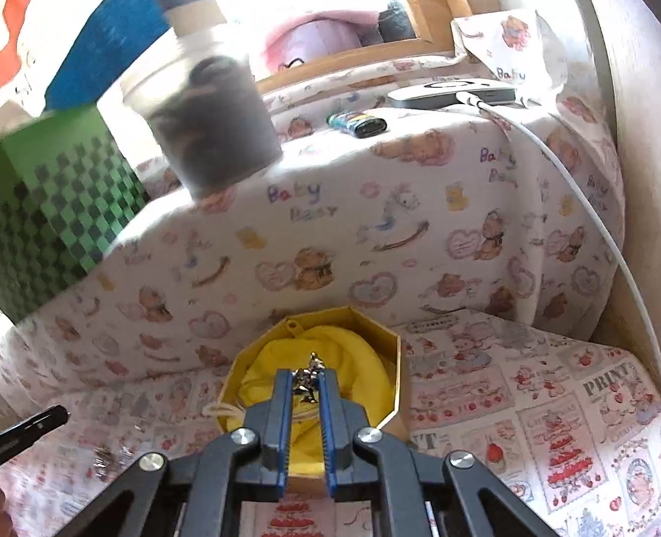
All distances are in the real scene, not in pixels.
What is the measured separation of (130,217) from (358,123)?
8.42 inches

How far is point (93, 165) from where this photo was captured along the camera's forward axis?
0.624 ft

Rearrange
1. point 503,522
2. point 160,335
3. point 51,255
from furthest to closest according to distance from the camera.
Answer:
point 160,335 → point 51,255 → point 503,522

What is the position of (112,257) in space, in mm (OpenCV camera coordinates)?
(-165, -13, 185)

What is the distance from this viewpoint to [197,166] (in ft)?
0.581

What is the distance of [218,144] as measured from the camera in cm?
17.1

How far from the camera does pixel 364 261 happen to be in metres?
0.205

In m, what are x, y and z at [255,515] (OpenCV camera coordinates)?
(-0.044, 0.152, 0.136)

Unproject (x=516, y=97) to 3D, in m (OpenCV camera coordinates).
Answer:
(0.145, -0.135, 0.171)

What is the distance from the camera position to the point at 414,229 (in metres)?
0.185

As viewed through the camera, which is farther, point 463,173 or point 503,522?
point 463,173

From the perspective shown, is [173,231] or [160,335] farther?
[160,335]

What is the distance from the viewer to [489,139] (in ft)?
0.510

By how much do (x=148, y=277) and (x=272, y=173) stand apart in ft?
0.402

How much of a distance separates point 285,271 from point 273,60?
26.7 centimetres

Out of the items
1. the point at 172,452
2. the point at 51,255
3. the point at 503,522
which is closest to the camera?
the point at 503,522

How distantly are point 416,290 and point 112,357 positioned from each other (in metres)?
0.308

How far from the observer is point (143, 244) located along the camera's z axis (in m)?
0.183

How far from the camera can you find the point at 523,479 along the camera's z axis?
0.374ft

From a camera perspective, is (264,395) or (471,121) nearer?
(471,121)

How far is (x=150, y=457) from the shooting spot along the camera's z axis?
58 millimetres

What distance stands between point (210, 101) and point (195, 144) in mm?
30

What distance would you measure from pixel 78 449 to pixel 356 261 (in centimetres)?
35.2
